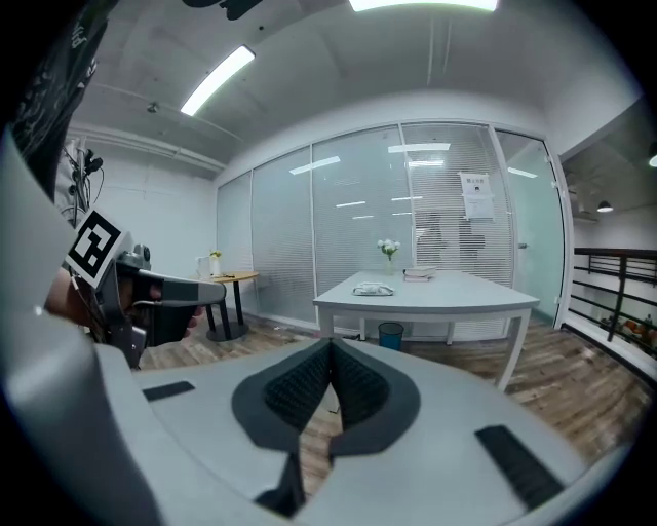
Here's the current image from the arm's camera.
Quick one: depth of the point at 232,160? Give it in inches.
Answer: 96.9 inches
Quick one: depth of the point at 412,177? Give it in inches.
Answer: 53.4 inches
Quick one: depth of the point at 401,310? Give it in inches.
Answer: 22.2 inches
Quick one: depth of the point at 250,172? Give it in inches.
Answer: 88.1 inches
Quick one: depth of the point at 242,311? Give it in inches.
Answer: 98.7 inches
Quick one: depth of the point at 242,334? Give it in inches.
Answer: 67.4 inches
